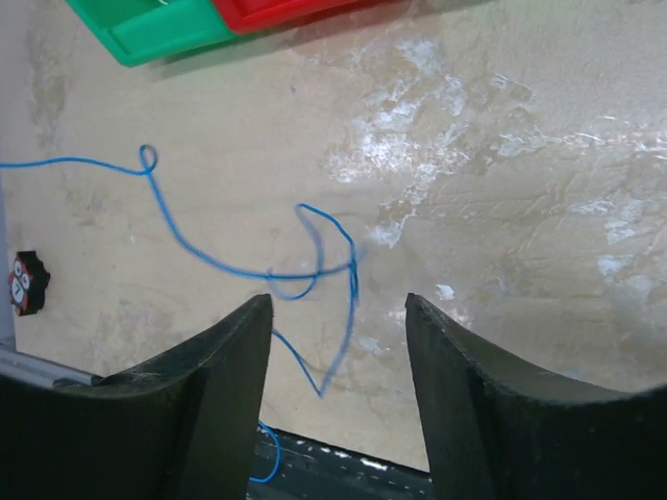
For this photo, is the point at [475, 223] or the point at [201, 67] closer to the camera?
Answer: the point at [475, 223]
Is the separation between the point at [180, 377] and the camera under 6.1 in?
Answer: yes
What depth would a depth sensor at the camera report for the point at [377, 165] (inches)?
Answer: 9.4 in
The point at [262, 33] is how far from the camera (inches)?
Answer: 11.0 in
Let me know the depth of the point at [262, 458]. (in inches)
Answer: 12.1 in
